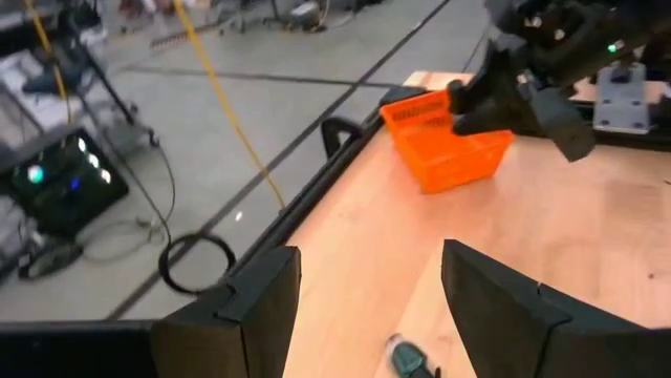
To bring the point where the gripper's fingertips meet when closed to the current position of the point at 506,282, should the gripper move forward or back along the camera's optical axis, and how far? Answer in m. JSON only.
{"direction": "back", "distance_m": 0.035}

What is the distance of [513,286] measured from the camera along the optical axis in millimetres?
73

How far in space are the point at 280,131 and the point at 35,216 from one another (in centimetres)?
143.0

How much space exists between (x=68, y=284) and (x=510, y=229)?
1.979 m

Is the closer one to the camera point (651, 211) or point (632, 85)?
point (651, 211)

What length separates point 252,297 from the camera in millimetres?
67

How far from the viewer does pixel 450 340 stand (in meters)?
0.276

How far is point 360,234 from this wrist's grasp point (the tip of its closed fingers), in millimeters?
275

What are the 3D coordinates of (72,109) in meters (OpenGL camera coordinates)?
(-2.120, 0.659, -2.682)

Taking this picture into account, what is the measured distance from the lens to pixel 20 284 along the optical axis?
5.497ft

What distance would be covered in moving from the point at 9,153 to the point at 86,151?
1.059 ft

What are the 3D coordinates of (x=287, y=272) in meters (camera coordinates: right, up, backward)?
(-0.013, -0.020, -0.086)

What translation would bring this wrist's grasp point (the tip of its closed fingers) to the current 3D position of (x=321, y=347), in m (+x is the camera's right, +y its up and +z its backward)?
(-0.025, -0.115, -0.184)

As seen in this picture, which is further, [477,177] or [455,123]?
[477,177]

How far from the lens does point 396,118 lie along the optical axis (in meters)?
0.482

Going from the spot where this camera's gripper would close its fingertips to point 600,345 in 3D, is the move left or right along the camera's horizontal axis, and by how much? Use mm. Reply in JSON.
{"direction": "right", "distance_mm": 28}

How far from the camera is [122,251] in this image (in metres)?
1.712

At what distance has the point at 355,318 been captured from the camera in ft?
1.009

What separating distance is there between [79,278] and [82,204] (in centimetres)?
51.7

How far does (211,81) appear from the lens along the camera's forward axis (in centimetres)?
335.6

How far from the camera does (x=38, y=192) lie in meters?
1.781

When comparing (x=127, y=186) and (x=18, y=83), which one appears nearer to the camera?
(x=127, y=186)

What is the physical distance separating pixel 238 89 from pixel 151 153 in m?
0.996

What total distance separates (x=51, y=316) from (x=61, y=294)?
0.117 m

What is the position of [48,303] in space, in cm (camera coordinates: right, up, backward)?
(-132.4, -51.0, -153.6)

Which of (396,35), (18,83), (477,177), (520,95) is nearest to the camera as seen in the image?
(520,95)

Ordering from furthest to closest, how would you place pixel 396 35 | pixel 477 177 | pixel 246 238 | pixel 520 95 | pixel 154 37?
pixel 154 37 → pixel 396 35 → pixel 246 238 → pixel 477 177 → pixel 520 95
